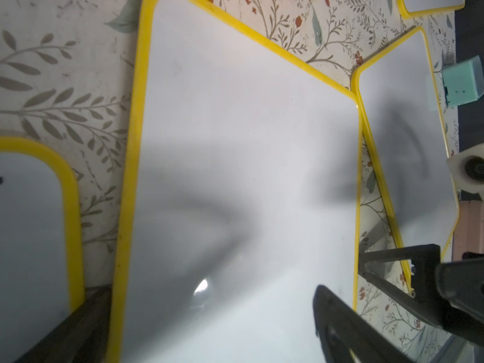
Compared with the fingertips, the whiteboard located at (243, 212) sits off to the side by 20 millimetres right.
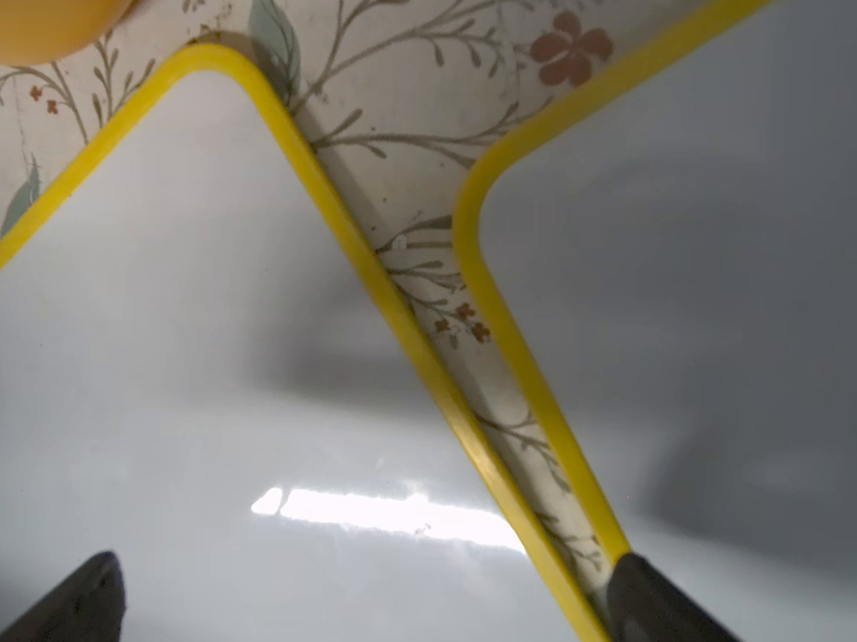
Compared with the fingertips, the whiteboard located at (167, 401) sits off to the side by 62 millimetres left.
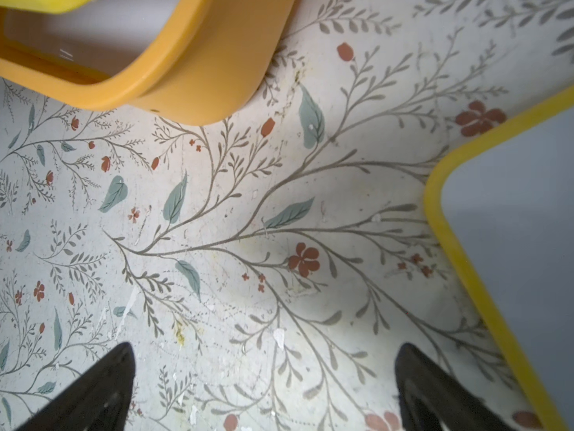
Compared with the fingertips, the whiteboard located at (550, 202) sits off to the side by 101 millimetres right.
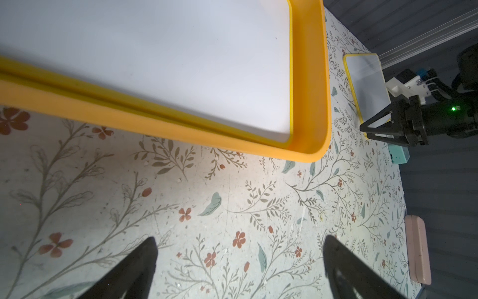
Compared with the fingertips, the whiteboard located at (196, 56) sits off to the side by 36 millimetres left.
